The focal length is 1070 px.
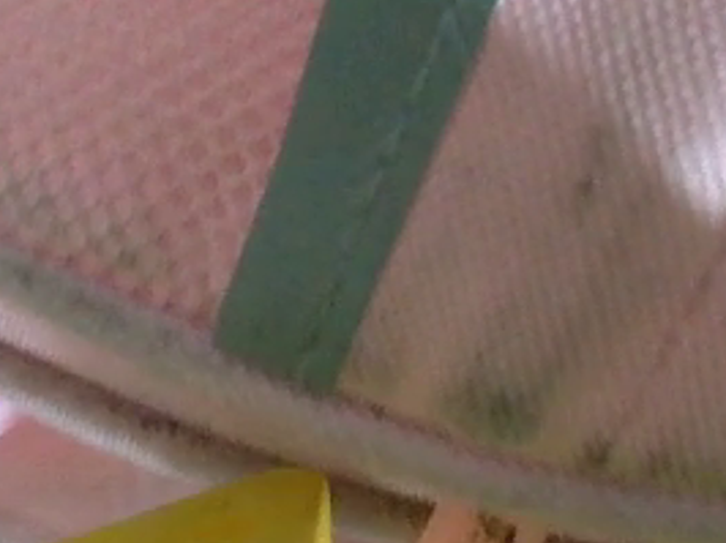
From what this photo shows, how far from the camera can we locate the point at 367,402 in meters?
0.086

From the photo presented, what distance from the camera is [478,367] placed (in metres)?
0.084

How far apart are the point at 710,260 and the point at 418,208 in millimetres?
22

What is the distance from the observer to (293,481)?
0.092 metres

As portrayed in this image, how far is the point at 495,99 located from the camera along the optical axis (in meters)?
0.075

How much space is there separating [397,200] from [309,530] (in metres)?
0.026

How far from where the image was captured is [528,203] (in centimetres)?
7.8

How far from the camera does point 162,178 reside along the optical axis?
0.268 ft

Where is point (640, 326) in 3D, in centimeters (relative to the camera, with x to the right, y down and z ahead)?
(2.0, 0.4, 7.8)

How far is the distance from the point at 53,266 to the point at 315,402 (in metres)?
0.023

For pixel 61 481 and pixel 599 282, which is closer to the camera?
pixel 599 282

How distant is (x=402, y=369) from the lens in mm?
85

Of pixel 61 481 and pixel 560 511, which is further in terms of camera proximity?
pixel 61 481

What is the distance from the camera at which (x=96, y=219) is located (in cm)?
8.4

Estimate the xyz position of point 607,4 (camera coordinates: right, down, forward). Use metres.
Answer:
(0.017, -0.018, 0.070)

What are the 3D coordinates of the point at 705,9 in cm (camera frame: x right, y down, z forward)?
(2.3, -1.8, 6.9)

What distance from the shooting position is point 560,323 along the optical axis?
0.081 m

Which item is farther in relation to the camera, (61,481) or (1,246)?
(61,481)

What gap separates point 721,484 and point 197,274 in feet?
0.139
